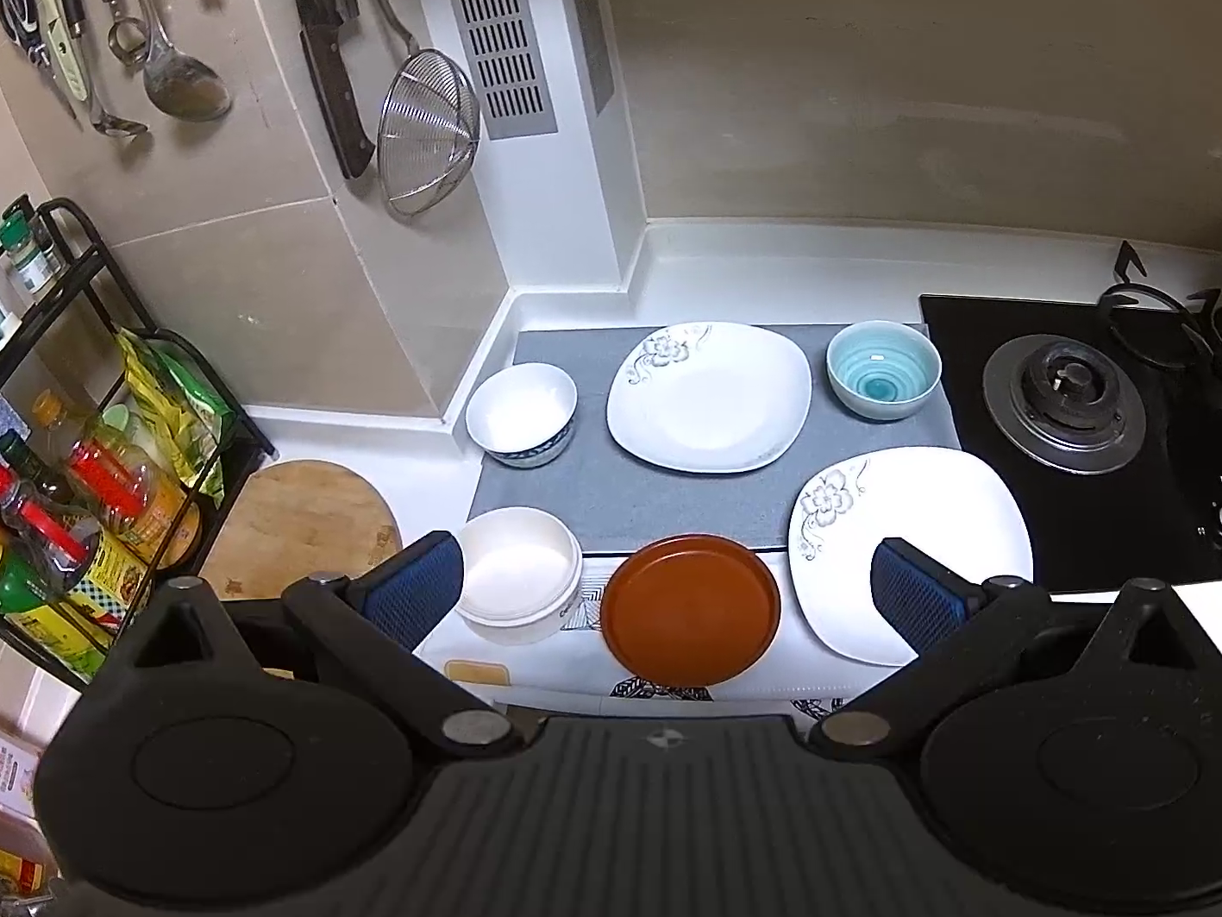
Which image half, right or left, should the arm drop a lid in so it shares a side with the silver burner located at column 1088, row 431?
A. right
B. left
A. right

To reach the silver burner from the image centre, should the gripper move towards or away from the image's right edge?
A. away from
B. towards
B. towards

